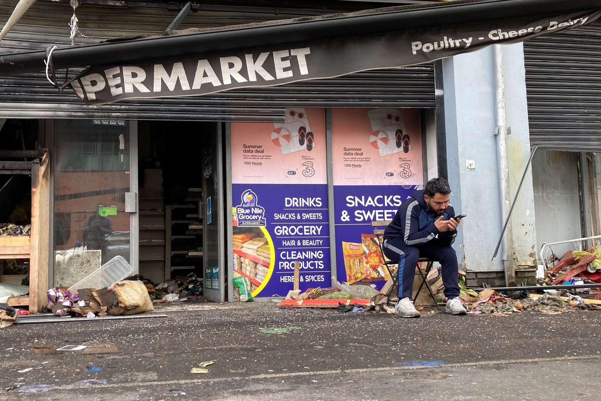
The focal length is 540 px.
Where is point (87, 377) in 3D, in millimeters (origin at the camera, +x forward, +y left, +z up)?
(3039, 1194, -987)

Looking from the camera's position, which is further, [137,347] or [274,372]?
[137,347]

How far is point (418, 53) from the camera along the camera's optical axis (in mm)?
3555

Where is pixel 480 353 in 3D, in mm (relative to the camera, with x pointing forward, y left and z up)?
(3494, -1161, -986)

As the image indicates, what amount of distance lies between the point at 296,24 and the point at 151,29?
3972 millimetres

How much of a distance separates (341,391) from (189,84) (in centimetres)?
211

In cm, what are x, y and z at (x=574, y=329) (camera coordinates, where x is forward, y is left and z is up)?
(445, -225, -106)

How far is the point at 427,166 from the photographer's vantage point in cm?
791

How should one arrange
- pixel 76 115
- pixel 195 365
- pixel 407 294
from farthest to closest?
pixel 76 115 → pixel 407 294 → pixel 195 365

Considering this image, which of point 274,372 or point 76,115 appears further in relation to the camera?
point 76,115

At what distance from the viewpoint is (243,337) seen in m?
4.27

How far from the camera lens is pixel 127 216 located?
6977 millimetres

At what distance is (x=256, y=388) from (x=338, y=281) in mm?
4801

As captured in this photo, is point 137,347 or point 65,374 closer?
point 65,374

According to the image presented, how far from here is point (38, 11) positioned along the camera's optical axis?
639 centimetres

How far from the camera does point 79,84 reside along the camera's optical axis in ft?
11.8

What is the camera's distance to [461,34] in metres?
3.58

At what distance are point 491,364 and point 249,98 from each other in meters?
4.64

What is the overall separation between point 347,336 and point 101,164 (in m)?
4.31

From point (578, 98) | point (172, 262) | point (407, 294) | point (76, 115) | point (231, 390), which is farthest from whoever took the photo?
point (172, 262)

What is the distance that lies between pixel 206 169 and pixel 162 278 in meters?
2.66

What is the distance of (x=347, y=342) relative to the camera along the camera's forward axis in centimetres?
392

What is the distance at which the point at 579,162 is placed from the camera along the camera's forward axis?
357 inches
